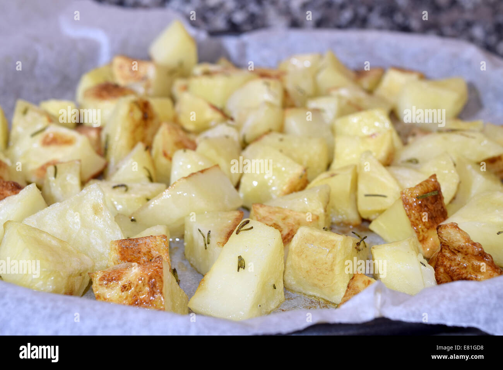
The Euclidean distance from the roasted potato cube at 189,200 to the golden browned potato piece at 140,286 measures 1.8 in.
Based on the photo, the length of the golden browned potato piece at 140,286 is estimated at 1.1 in.
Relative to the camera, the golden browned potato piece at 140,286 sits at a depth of 8.3 in.
